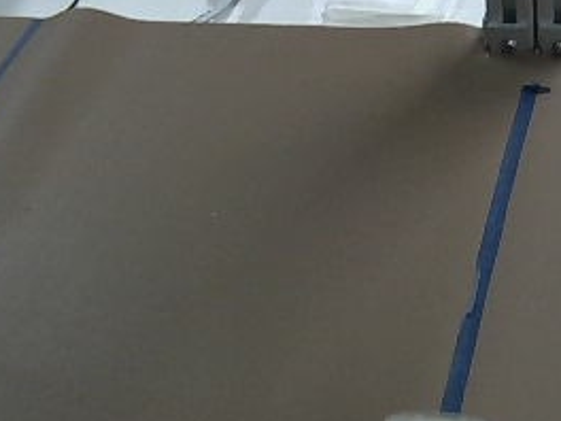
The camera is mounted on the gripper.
Who's closer to the camera, the surface at (243, 71) or the surface at (156, 247)?
[A] the surface at (156, 247) [B] the surface at (243, 71)

A

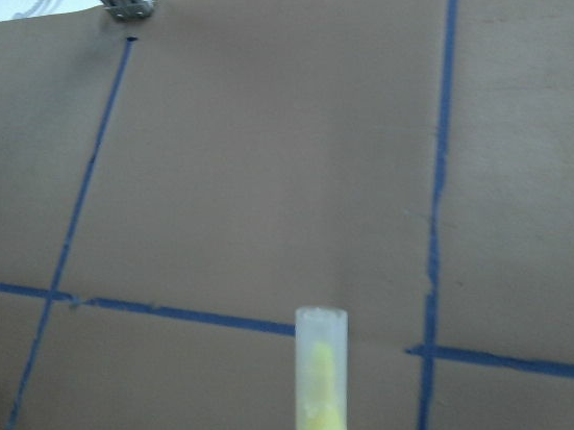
Who's closer to the camera, the surface at (283, 144) or the surface at (527, 424)?
[A] the surface at (283, 144) [B] the surface at (527, 424)

B

